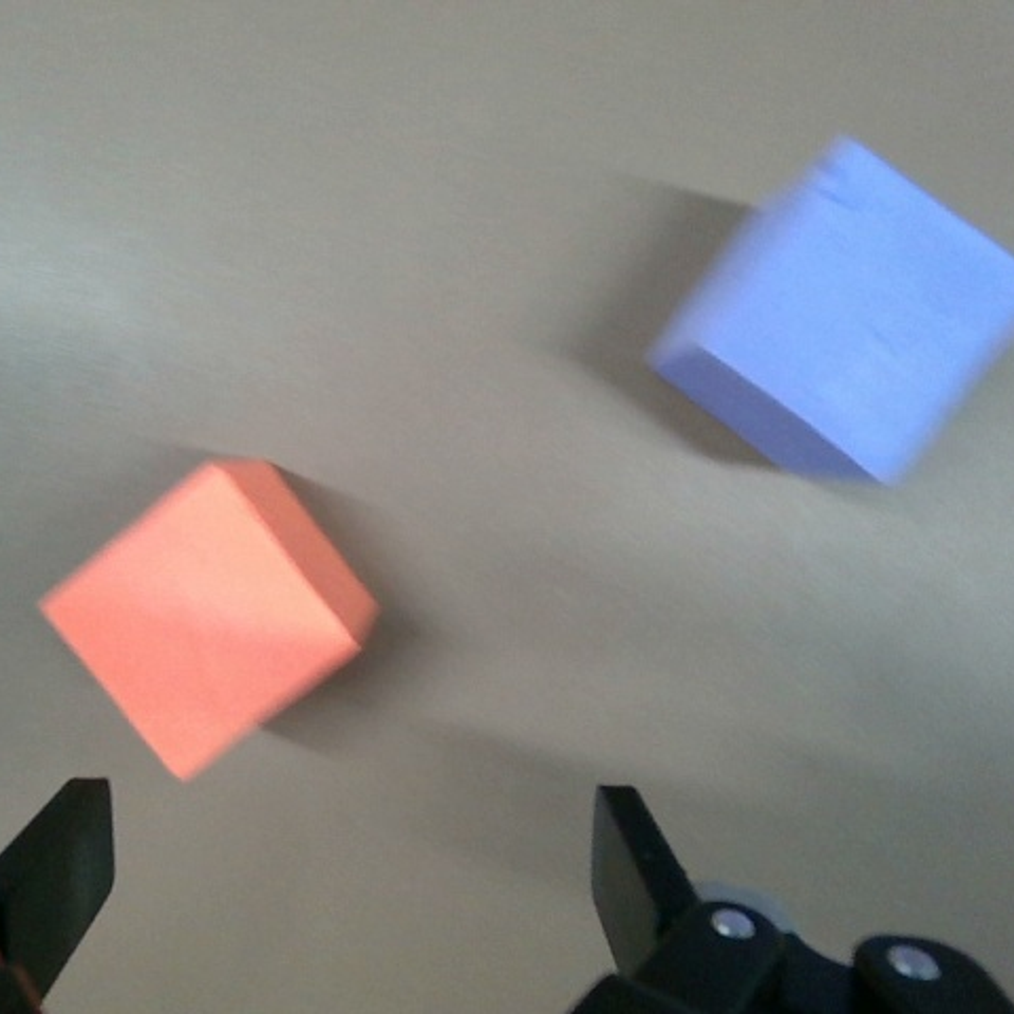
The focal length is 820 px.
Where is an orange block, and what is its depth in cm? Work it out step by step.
Pixel: (222, 603)
Endpoints: (142, 518), (286, 703)
Size in the image = √((286 - 142)² + (703 - 518)²) = 234 px
Physical size ≈ 6.0 cm
Distance = focal length · physical size / size in the image = 820 · 6.0 / 234 = 21.0 cm
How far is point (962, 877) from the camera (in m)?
0.27
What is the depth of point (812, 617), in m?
0.26
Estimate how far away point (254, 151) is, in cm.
26.1
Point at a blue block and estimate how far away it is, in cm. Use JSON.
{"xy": [856, 307], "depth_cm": 19.1}
